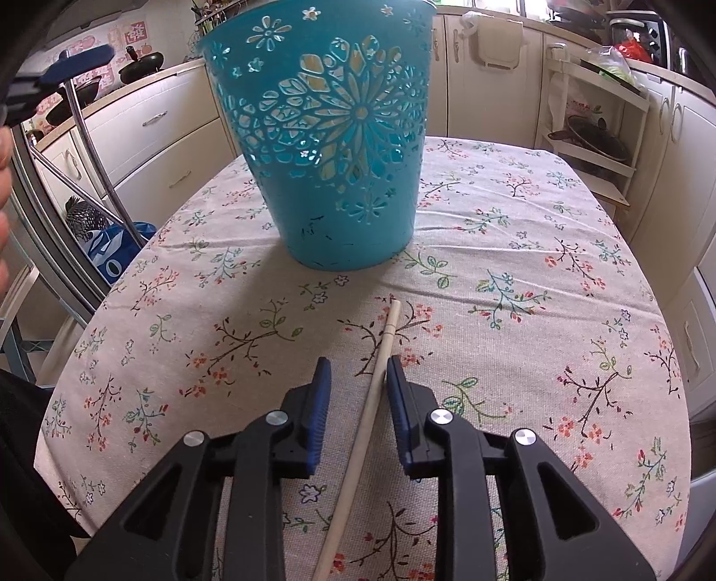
closer to viewer the spot at (565, 226) vs the spot at (453, 293): The spot at (453, 293)
viewer distance to the spot at (387, 260): 183 millimeters
distance camera to the spot at (564, 352): 121 millimeters
deeper of the spot at (157, 377) and the spot at (418, 442): The spot at (157, 377)
